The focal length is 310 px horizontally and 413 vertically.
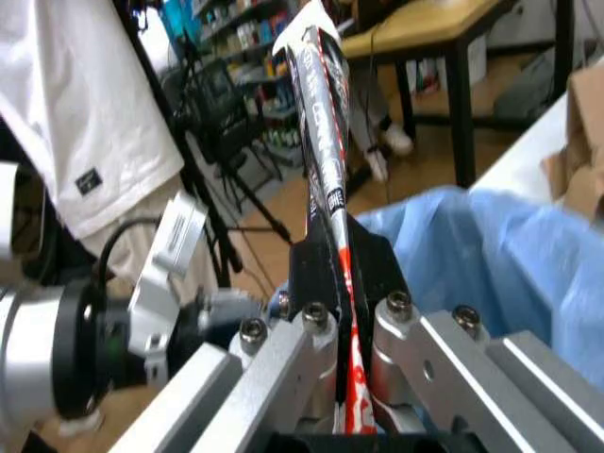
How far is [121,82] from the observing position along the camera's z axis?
0.64m

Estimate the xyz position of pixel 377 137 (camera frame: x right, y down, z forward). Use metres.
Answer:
(0.473, -0.410, 1.873)

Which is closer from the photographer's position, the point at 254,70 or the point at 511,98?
the point at 511,98

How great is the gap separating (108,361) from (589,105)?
0.41 metres

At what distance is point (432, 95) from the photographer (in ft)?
8.21

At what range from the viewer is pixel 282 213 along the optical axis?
7.347ft

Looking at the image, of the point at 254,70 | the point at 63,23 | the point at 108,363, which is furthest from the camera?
the point at 254,70

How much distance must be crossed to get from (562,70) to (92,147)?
5.803 feet

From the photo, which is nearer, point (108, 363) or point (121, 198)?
point (108, 363)

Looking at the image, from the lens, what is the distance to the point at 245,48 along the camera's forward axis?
2.91m

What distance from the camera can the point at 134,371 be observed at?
0.736 ft

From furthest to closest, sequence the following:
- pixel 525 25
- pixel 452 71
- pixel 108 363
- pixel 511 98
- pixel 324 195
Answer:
pixel 525 25 → pixel 511 98 → pixel 452 71 → pixel 108 363 → pixel 324 195

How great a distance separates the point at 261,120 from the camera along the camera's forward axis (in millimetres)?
2754

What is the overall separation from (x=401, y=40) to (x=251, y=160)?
2.35m

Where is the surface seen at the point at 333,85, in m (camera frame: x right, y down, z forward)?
(0.017, -0.053, 0.152)

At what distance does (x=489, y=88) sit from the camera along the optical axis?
7.263 ft

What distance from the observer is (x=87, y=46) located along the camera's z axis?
2.030 feet

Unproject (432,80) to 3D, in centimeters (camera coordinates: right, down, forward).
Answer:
(113.4, -93.3, 259.8)

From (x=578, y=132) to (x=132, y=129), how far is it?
72.1 centimetres

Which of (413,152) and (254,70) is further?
(254,70)

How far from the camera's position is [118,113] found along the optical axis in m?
0.64

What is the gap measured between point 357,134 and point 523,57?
1501 mm
